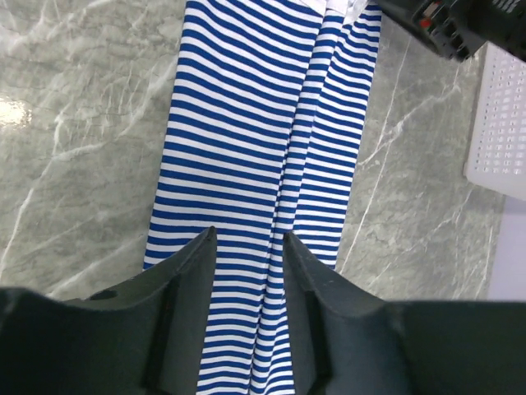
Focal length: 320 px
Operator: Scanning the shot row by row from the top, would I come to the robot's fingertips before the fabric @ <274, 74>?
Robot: No.
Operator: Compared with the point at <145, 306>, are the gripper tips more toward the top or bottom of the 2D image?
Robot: Top.
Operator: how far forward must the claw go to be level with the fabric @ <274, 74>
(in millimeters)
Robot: 165 mm.
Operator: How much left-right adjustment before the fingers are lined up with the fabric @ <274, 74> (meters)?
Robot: Right by 0.014 m.
